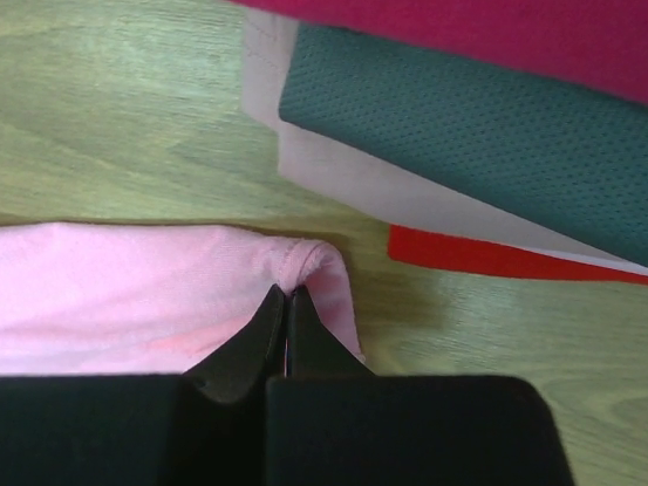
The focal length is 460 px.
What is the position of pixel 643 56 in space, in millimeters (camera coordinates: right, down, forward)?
(40, -23, 58)

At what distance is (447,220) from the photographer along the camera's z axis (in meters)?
0.110

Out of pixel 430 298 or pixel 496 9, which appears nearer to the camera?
pixel 496 9

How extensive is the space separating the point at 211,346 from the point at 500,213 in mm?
114

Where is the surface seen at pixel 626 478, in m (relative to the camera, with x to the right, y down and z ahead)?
(0.102, 0.079, 0.158)

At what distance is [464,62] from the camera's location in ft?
0.266

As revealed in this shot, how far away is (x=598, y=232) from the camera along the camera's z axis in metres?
0.085

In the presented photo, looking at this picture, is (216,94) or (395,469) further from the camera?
(216,94)

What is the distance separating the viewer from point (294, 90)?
9.5 centimetres

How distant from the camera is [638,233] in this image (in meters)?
0.082

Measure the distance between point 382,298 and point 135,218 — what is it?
0.091 meters

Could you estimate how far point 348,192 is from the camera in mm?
114

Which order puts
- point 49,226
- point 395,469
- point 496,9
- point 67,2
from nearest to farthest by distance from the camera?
point 395,469
point 496,9
point 67,2
point 49,226

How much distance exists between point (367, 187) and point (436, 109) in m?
0.030

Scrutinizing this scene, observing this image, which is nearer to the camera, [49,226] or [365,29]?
[365,29]

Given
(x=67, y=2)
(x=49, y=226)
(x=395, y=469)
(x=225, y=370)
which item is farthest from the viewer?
(x=49, y=226)

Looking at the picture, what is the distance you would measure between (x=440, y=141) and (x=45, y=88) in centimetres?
13.8

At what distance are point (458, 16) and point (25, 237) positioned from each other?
17.2cm

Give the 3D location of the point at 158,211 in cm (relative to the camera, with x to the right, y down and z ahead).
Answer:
(-5.8, -1.1, 15.9)

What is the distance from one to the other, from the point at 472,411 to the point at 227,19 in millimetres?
134

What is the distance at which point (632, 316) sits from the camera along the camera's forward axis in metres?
0.141

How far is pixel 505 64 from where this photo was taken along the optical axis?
69mm

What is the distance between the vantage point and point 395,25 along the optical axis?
0.219 ft
